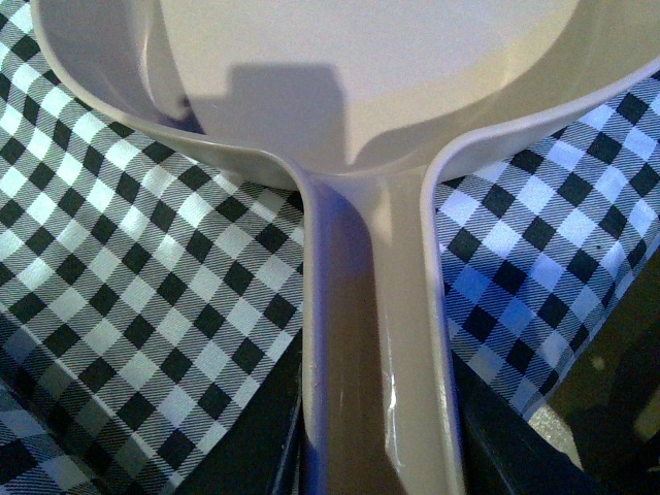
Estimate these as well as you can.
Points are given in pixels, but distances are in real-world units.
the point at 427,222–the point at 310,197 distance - 2.5 cm
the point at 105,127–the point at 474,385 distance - 17.3 cm
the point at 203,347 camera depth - 15.4 cm
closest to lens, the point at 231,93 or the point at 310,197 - the point at 310,197
